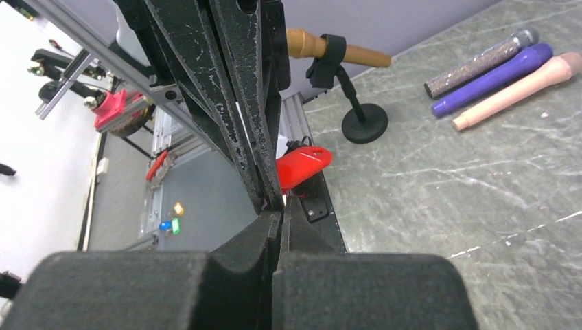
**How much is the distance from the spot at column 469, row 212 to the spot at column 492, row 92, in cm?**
27.0

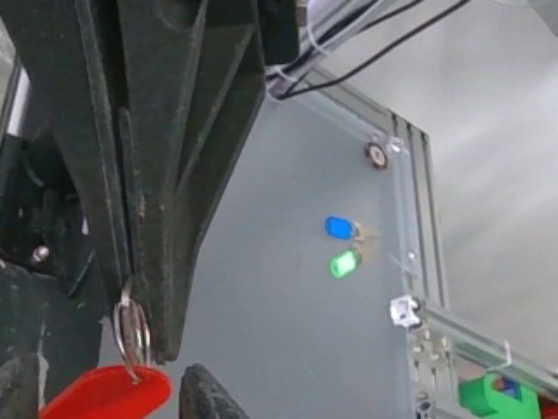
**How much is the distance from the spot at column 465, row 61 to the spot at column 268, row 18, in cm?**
102.6

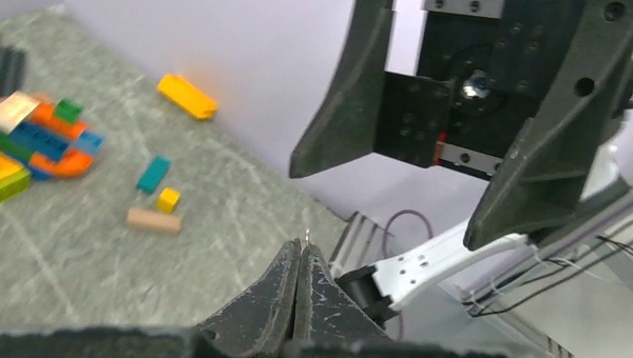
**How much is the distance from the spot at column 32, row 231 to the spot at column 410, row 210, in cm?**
62.6

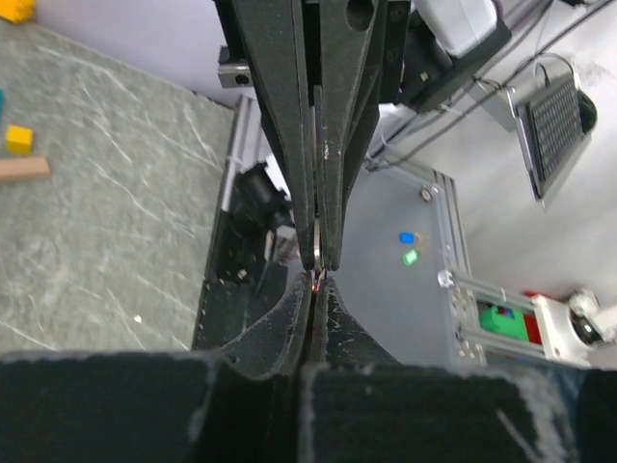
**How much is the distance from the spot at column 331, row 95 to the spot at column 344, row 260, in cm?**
64.9

